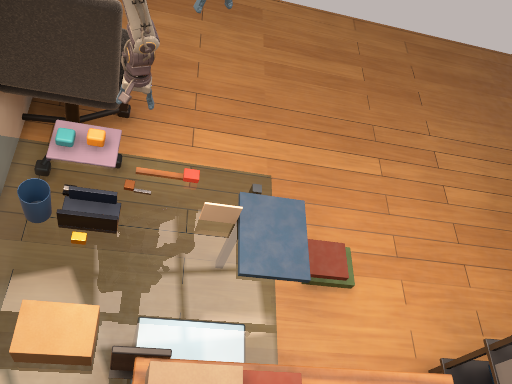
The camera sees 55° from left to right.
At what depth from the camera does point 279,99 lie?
3195mm

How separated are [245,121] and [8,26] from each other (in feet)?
5.005

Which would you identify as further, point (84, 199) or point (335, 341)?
point (335, 341)

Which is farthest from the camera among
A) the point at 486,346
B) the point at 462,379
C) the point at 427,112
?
the point at 427,112

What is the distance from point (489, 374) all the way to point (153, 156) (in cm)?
204.3

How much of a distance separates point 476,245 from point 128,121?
2.207 metres

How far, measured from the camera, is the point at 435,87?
3.716m

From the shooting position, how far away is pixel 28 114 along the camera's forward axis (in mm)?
2532

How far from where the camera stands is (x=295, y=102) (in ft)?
10.564

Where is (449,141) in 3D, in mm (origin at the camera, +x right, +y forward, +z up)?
(1361, 3425, 355)

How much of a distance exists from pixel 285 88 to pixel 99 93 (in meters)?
1.537

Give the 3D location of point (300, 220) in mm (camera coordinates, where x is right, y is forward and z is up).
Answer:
(162, 1774, -104)

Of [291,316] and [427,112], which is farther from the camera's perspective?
[427,112]

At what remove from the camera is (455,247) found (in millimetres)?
2922

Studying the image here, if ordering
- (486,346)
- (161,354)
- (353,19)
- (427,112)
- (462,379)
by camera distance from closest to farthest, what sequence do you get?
(161,354) → (486,346) → (462,379) → (427,112) → (353,19)

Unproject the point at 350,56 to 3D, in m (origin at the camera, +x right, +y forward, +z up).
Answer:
(0.706, 3.640, 1.013)

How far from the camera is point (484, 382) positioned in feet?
7.666

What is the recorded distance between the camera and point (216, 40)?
333.8cm

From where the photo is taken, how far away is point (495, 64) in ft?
13.489

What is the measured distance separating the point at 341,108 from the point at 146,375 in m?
2.508

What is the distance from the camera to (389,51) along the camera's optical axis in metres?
3.806

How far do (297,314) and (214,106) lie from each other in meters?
1.362

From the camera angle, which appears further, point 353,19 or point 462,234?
point 353,19
